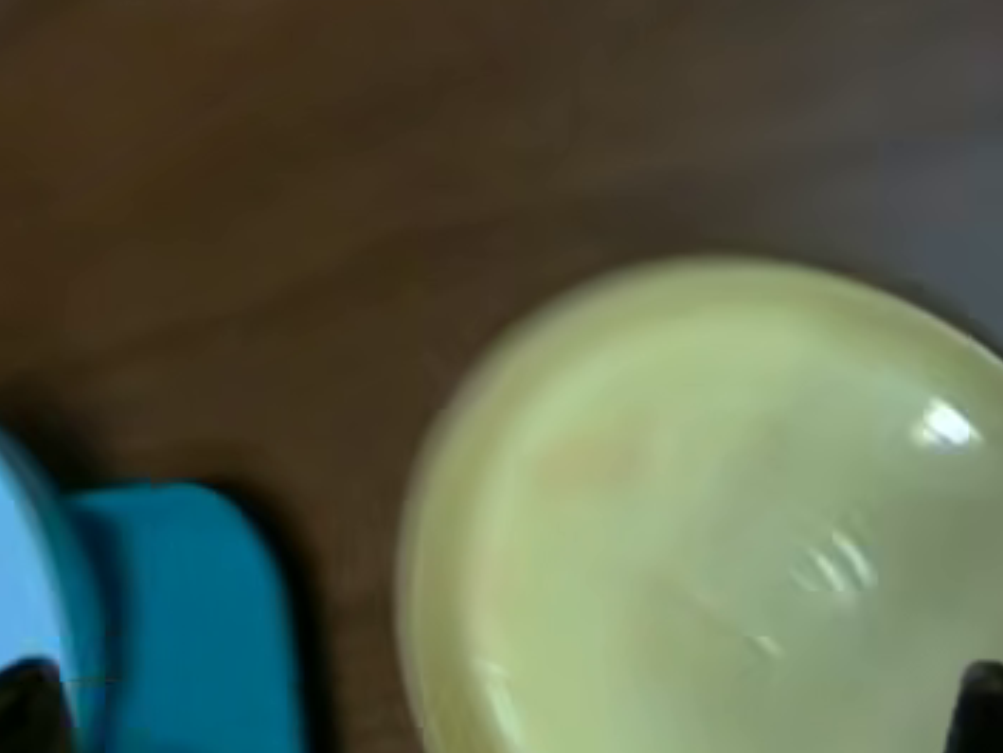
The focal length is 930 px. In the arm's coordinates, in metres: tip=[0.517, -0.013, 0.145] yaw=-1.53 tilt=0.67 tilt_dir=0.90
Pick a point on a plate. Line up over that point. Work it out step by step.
Plate: pixel (785, 572)
Where the gripper would land: (818, 519)
Offset right in the picture ~ -0.009 m
Offset up in the picture ~ -0.014 m
Picture right, in the arm's axes = (cos(yaw), sin(yaw)) = (cos(-1.53), sin(-1.53)) = (0.041, -0.999)
Picture up, in the arm's axes = (-sin(yaw), cos(yaw)) = (0.999, 0.041)
Move = offset right * picture right + offset up * picture up = -0.009 * (0.041, -0.999) + (-0.014) * (0.999, 0.041) = (-0.014, 0.008) m
New position = tip + move = (0.517, -0.013) + (-0.014, 0.008) = (0.503, -0.005) m
Length of the move = sqrt((-0.014)**2 + 0.008**2) = 0.016 m
Already lined up (within 0.02 m)? 0.016 < 0.02, so yes
